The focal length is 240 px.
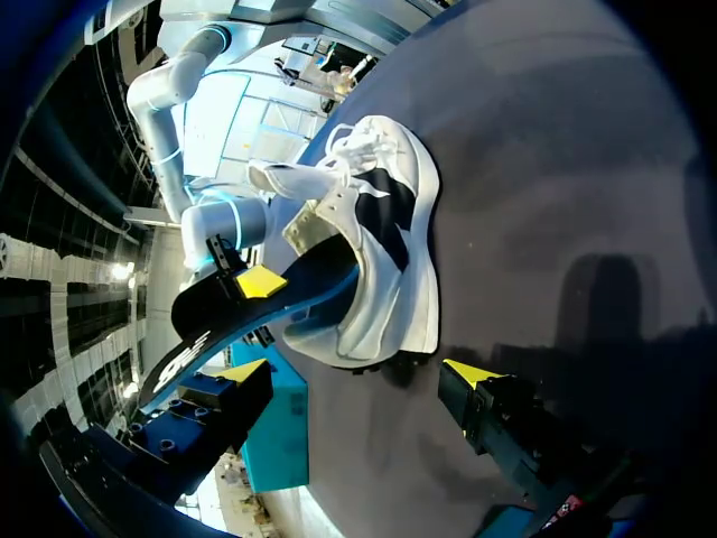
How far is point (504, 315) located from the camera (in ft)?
0.478

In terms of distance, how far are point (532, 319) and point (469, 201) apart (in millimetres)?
111

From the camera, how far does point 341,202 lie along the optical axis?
0.580 ft

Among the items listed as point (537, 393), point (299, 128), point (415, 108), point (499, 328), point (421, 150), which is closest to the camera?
point (537, 393)

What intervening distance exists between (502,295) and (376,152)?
0.170m

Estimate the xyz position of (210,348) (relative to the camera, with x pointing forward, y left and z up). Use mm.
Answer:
(116, 86, -43)

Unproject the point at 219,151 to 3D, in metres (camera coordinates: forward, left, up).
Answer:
(1.595, 1.184, 1.058)

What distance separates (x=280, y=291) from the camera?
0.539 ft

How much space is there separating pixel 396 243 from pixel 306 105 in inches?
153.87

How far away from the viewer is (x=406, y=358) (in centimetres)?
22.5

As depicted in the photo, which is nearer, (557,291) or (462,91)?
(557,291)

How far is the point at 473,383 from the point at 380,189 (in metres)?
0.167

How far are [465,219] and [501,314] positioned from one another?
86 mm

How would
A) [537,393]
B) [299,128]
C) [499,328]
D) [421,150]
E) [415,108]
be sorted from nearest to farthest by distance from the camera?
[537,393], [499,328], [421,150], [415,108], [299,128]

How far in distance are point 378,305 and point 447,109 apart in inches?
8.91

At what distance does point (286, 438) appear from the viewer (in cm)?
39.0

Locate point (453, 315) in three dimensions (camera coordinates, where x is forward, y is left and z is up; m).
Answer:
(0.187, -0.082, -0.035)

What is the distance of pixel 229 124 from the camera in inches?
61.26

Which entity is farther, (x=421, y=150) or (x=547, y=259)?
(x=421, y=150)

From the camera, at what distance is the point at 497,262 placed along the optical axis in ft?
0.512

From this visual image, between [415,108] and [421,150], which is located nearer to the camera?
[421,150]

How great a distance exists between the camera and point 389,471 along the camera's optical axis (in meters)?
0.209

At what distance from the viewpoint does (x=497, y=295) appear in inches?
6.02
